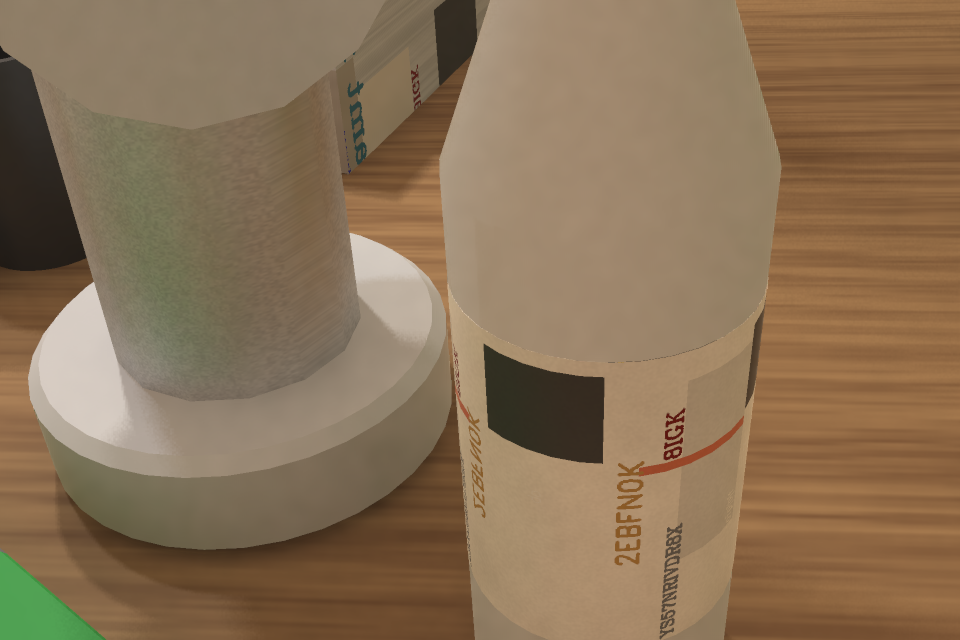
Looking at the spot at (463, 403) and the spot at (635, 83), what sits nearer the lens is the spot at (635, 83).
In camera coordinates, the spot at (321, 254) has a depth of 12.1 inches.
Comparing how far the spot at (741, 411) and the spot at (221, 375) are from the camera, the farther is the spot at (221, 375).
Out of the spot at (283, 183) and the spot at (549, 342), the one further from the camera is the spot at (283, 183).
